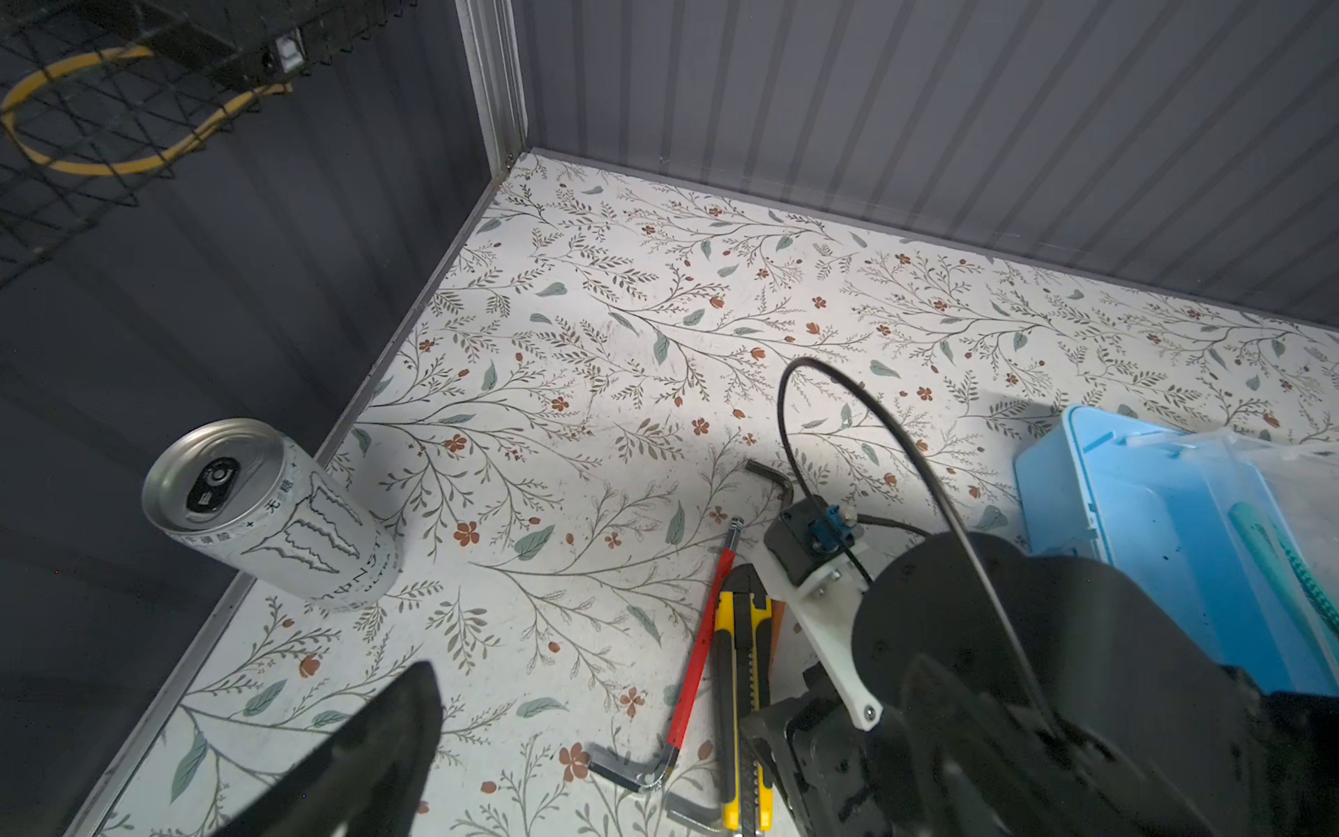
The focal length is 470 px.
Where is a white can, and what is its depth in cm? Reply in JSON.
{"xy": [239, 495], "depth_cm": 21.0}
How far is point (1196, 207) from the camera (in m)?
0.56
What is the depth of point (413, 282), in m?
0.51
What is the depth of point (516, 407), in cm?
41.7
